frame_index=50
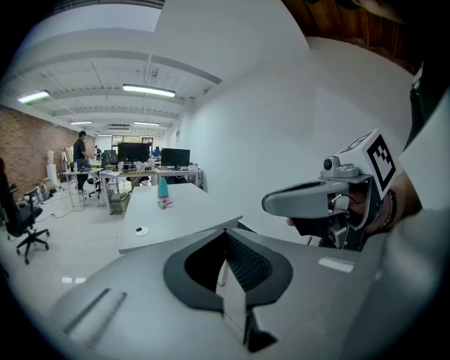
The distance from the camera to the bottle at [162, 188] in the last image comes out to 26.4 inches.
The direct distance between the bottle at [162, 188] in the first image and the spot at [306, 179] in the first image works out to 46.7 inches.
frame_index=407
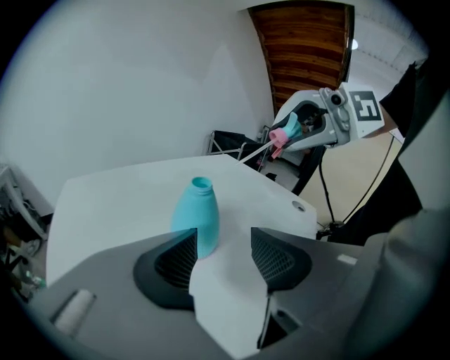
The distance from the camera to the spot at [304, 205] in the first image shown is 3.3 inches.
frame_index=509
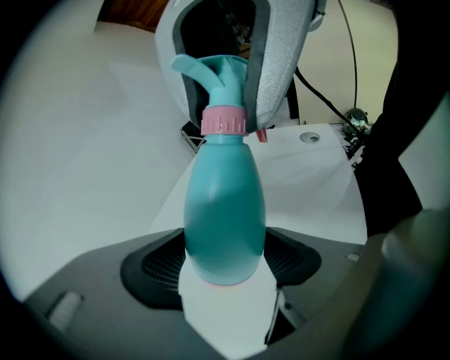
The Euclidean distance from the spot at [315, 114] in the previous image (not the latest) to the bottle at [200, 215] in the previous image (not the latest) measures 10.2 inches.
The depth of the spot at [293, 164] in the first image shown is 36.7 inches.
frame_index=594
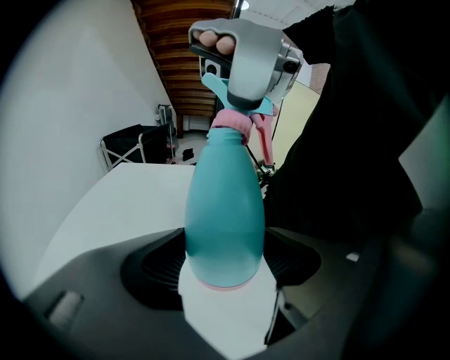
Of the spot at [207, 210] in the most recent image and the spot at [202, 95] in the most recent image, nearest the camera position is the spot at [207, 210] in the most recent image.
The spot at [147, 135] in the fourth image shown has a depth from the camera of 31.4 inches.
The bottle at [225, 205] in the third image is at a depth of 2.3 inches.
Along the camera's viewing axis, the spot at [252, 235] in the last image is 2.5 inches out.
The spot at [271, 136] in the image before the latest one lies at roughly 13.6 inches from the camera.
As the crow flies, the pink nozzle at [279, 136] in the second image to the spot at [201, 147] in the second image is 49.9 inches.
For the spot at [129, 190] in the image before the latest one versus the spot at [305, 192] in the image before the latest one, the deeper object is the spot at [129, 190] in the image before the latest one.
